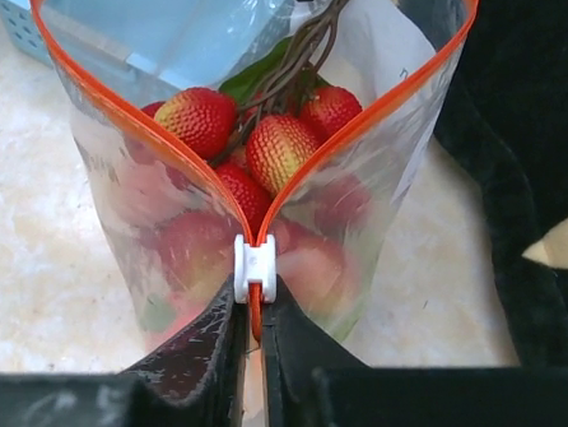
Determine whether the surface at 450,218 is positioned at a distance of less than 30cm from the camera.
No.
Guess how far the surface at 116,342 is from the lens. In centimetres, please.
33.6cm, roughly.
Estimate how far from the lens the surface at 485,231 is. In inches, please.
I'd say 17.0in.
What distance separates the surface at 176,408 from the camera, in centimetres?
4.1cm or so.
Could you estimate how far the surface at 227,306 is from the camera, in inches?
Its depth is about 4.6in.
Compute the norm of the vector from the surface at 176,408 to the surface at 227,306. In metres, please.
~0.075m
